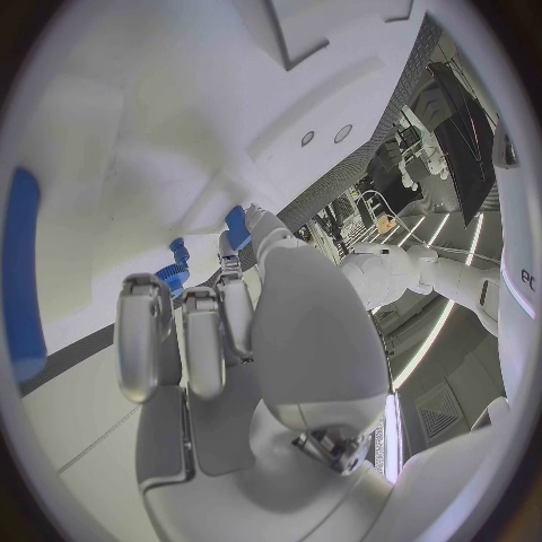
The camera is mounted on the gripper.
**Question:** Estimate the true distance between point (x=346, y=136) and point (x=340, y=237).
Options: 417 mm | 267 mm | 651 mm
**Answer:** 651 mm

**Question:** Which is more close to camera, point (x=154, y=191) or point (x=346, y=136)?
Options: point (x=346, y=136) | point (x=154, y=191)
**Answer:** point (x=154, y=191)

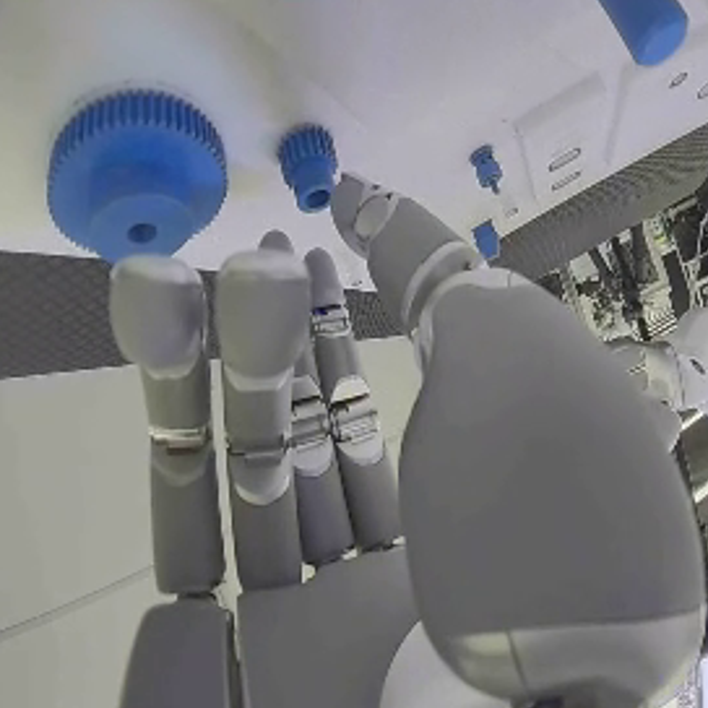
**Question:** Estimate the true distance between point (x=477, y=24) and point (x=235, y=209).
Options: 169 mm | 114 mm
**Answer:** 114 mm

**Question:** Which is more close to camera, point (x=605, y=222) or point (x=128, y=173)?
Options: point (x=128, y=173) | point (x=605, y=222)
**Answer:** point (x=128, y=173)

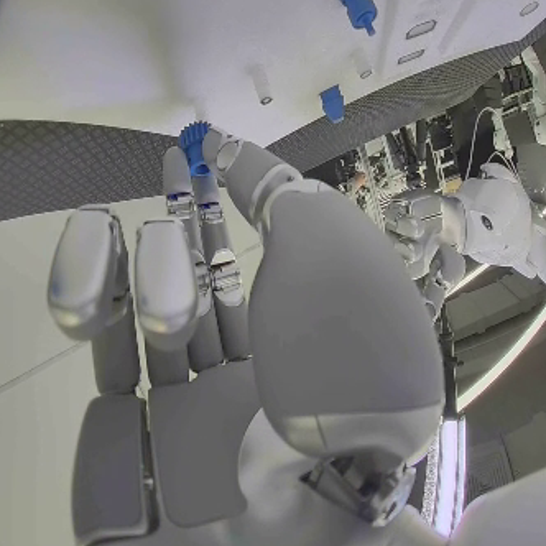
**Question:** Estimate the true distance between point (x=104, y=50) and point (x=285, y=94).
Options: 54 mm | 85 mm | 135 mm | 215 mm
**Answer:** 135 mm

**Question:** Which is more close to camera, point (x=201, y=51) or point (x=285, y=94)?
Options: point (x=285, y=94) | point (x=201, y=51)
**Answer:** point (x=201, y=51)

